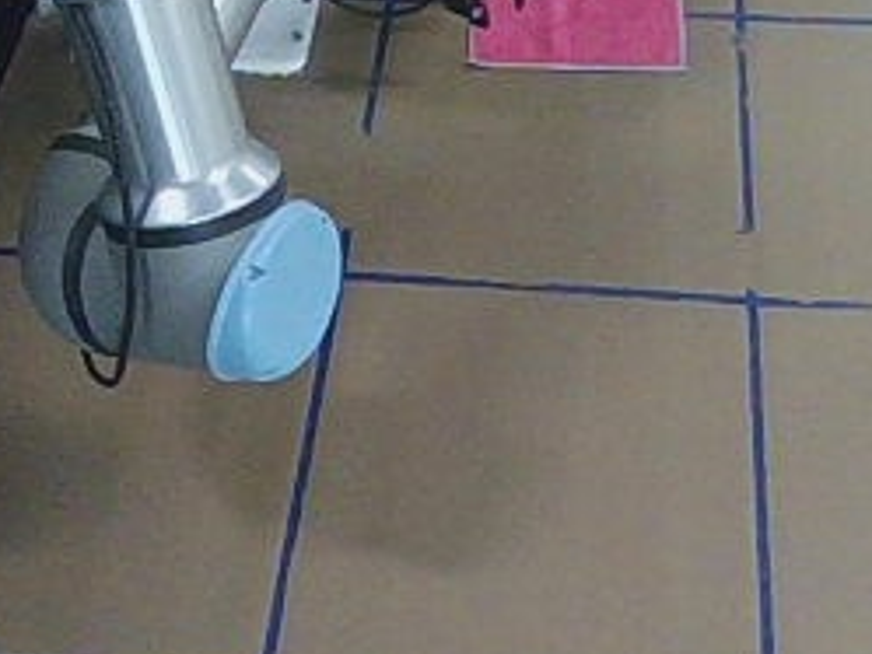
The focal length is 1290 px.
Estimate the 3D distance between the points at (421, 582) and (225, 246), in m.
0.409
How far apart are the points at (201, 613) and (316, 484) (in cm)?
14.6
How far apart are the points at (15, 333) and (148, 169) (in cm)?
53.1
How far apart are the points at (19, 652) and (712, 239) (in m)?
0.732
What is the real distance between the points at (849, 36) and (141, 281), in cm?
94.4
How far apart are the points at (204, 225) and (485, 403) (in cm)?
45.7
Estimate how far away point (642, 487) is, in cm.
112.5
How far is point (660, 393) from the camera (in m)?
1.179
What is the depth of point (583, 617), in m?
1.056
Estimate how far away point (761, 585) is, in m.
1.073
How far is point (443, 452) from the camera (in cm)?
114.4
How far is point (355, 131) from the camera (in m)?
1.364
